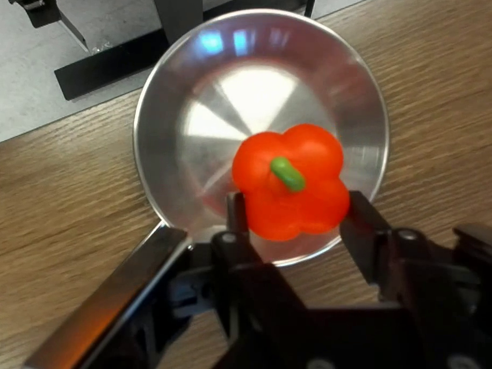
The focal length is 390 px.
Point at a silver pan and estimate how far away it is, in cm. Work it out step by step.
Pixel: (260, 72)
Opposite edges: (134, 148), (377, 86)
Span in the image = sqrt((377 - 134)^2 + (148 - 86)^2) = 251 px
Physical span: about 13.2 cm
Distance from the camera = focal length * physical span / span in the image = 390 * 13.2 / 251 = 20.5 cm
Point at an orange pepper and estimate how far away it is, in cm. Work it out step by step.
Pixel: (289, 163)
Opposite edges: (281, 134), (301, 231)
Span in the image = sqrt((301 - 281)^2 + (231 - 134)^2) = 99 px
Physical span: about 3.9 cm
Distance from the camera = focal length * physical span / span in the image = 390 * 3.9 / 99 = 15.4 cm
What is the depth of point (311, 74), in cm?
22.4
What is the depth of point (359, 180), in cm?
21.3
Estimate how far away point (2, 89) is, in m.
0.890
